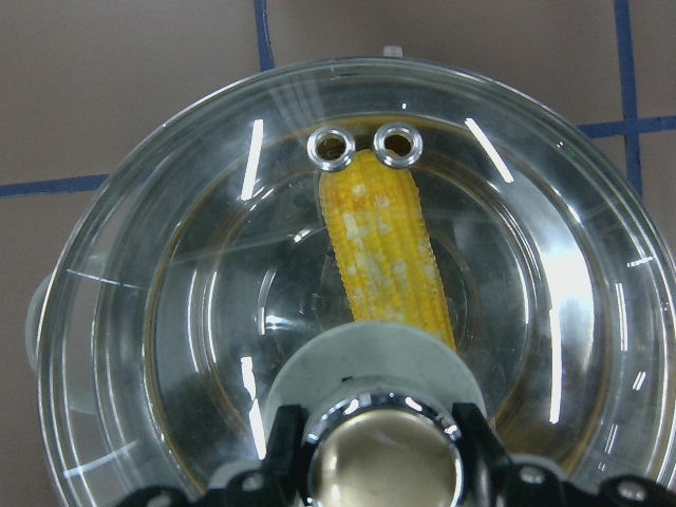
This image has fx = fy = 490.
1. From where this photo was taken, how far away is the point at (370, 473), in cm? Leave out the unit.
12.6
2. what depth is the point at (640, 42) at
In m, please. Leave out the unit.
0.326
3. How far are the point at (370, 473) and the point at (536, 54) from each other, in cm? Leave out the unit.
30.1
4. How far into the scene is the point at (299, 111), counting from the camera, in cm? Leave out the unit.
20.0
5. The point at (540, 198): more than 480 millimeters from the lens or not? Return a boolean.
False
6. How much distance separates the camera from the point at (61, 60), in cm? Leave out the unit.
32.9
